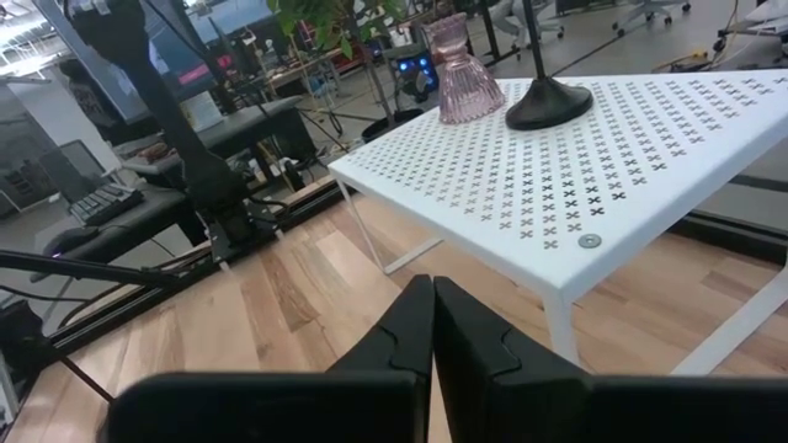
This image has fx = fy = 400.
the black holder at 554,103 left/right of gripper: right
jaw tips to the black holder at 554,103 forward along the approach axis (cm): 23.1
